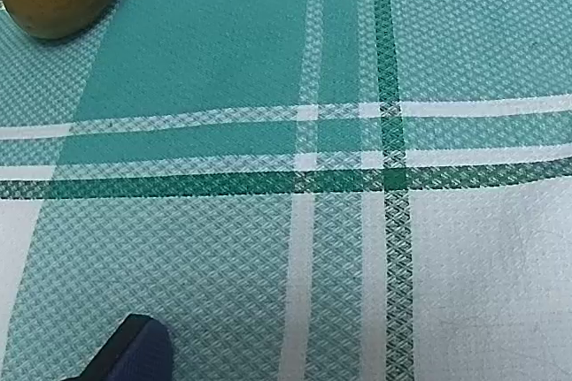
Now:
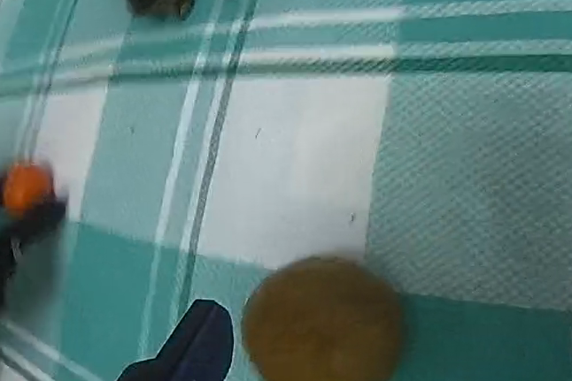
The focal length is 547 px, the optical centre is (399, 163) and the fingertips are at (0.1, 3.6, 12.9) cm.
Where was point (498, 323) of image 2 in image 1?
out of view
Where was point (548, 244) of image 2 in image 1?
out of view
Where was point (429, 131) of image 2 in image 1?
[76, 268]
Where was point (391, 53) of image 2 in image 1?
[50, 174]
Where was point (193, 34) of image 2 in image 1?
out of view
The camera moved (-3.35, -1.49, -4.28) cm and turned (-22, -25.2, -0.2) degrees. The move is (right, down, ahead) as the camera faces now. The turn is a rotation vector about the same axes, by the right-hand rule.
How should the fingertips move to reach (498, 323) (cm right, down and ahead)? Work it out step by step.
In image 1: out of view, so can't triangulate
Depth ≈ 16.3 cm
Right of the camera ≈ 3.1 cm
Down from the camera ≈ 5.0 cm
Offset = (right, down, depth) - fingertips = (3.1, 5.0, 16.3) - (0.1, 3.6, 12.9) = (3.0, 1.4, 3.4) cm
Between the fingers? no
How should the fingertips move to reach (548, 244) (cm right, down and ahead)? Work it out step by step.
In image 1: out of view, so can't triangulate
Depth ≈ 16.4 cm
Right of the camera ≈ 4.6 cm
Down from the camera ≈ 2.5 cm
Offset = (right, down, depth) - fingertips = (4.6, 2.5, 16.4) - (0.1, 3.6, 12.9) = (4.5, -1.1, 3.5) cm
Between the fingers? no
